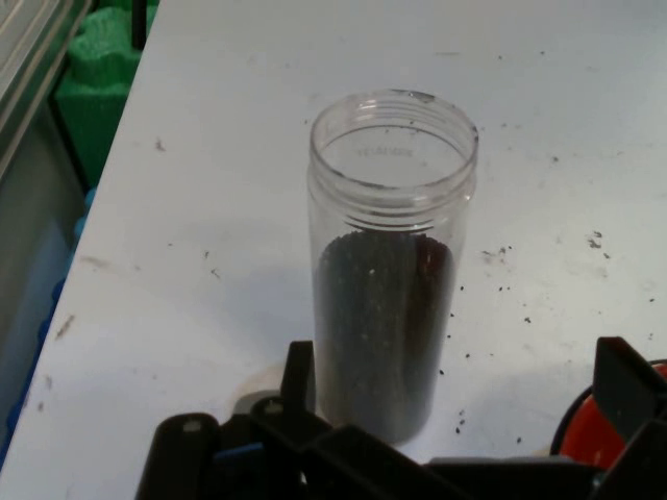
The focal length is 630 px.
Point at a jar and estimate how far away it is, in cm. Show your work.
Pixel: (394, 151)
Endpoints: (312, 259), (454, 271)
Size in pixels = √((454 - 312)² + (271 - 259)²) = 143 px
True size ≈ 6.1 cm
Depth = focal length · true size / size in pixels = 630 · 6.1 / 143 = 26.9 cm
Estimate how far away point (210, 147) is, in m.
0.522
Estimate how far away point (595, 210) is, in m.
0.464
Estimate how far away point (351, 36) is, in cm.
64.2
